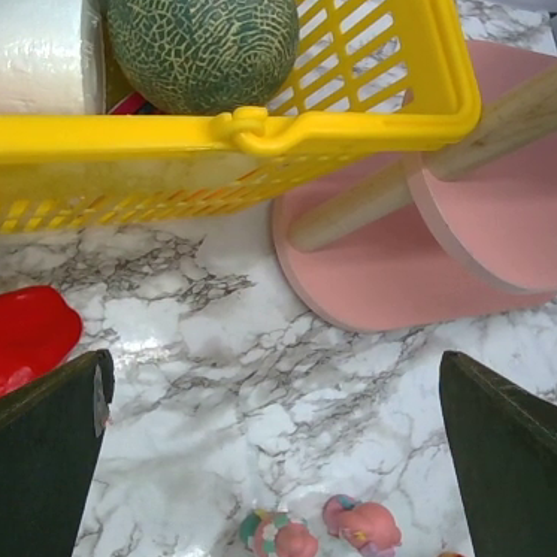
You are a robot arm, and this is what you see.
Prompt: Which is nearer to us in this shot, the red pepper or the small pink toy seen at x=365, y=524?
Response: the red pepper

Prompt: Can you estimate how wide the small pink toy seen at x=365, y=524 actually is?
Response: 3.5 centimeters

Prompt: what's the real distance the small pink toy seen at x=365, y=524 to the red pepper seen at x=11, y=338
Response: 28.6 centimeters

